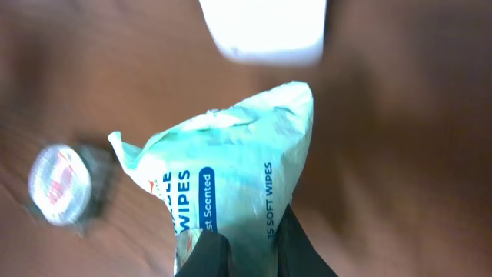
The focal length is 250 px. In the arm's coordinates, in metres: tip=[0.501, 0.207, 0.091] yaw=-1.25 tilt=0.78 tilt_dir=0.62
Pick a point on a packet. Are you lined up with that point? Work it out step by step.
Packet: pixel (219, 165)
Going straight down, the gripper lands at: (243, 229)
Gap right in the picture ≈ -0.002 m
Gap up in the picture ≈ 0.020 m
Picture right, in the arm's axes = (cos(yaw), sin(yaw)) = (cos(-1.25), sin(-1.25)) = (0.315, -0.949)
Picture up, in the arm's axes = (-sin(yaw), cos(yaw)) = (0.949, 0.315)
Move = gap right * picture right + gap up * picture up = -0.002 * (0.315, -0.949) + 0.020 * (0.949, 0.315) = (0.018, 0.008) m
Goal = tip + move = (0.501, 0.207) + (0.018, 0.008) = (0.519, 0.215) m
Distance to move = sqrt(0.018^2 + 0.008^2) = 0.01970 m
Lined up (within 0.02 m)? 0.01970 < 0.02, so yes
